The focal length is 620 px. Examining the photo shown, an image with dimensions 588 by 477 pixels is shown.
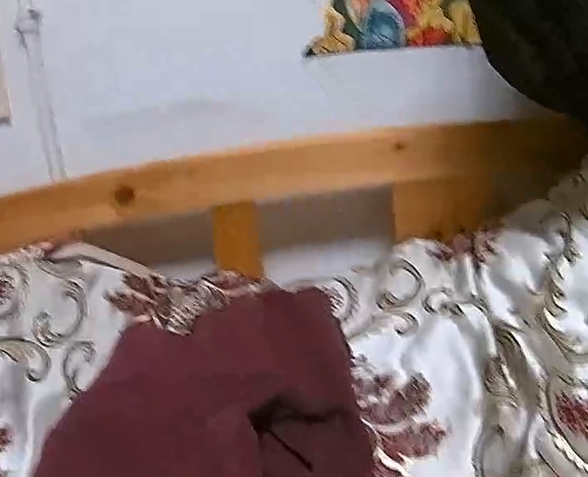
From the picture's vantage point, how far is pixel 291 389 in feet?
1.173

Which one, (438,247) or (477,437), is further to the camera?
(438,247)

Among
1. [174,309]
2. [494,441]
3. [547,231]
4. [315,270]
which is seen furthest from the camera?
[315,270]

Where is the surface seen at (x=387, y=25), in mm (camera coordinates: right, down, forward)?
(109, -246, 667)

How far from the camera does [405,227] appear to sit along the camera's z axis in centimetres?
64.4

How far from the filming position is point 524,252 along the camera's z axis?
52.3cm

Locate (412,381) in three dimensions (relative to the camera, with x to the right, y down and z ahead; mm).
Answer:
(87, 101, 431)

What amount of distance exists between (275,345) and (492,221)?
11.18 inches

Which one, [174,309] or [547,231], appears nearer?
[547,231]

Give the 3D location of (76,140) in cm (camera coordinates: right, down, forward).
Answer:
(-25.1, -12.2, 68.6)

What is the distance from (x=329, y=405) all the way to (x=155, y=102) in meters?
0.449

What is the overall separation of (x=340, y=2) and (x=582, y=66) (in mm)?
341

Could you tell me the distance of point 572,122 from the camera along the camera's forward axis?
62.2cm

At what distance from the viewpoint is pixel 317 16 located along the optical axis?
2.177 feet

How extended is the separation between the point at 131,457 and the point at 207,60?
47.2cm

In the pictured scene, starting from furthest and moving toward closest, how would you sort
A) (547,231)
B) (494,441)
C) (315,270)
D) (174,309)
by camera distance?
(315,270) → (174,309) → (547,231) → (494,441)

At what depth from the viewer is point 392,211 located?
0.650 m

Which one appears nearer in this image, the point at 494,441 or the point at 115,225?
the point at 494,441

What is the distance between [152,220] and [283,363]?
29.8 cm

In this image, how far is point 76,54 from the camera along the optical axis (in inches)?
26.11

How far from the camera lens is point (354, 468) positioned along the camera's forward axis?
34.4 centimetres

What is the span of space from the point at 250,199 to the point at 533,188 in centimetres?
30.5

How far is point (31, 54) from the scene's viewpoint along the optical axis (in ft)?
2.160
